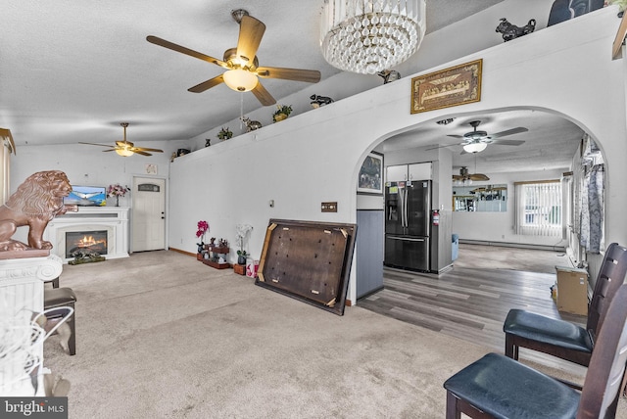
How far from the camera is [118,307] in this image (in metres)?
3.54

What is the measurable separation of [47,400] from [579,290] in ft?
16.2

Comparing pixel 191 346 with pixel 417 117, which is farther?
pixel 417 117

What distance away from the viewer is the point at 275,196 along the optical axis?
15.9ft

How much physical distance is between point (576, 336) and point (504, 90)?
2.06 metres

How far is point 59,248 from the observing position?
642 centimetres

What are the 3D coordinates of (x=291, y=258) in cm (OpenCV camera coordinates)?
(-33, 75, 422)

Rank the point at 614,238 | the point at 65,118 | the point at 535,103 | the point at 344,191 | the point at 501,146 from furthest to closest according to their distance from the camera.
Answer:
the point at 501,146 → the point at 65,118 → the point at 344,191 → the point at 535,103 → the point at 614,238

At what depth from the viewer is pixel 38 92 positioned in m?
3.59

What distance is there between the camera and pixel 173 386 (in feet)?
6.64

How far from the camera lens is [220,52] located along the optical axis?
11.1ft

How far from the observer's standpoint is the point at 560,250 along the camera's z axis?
863 centimetres

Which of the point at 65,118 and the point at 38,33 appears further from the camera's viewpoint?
the point at 65,118

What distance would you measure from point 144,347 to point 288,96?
14.6 ft

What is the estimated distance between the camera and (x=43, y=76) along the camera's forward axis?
321 cm

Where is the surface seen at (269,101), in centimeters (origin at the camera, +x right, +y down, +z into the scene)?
(-52, -129, 332)

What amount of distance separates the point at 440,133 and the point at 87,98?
563cm

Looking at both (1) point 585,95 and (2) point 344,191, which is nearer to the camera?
(1) point 585,95

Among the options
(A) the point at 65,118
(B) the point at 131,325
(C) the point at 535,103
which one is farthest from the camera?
(A) the point at 65,118

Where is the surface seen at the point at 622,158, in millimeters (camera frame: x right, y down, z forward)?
(2209, -368, 1992)

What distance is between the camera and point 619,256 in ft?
5.34

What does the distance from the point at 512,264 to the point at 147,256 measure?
896cm

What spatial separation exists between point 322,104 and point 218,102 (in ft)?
6.90
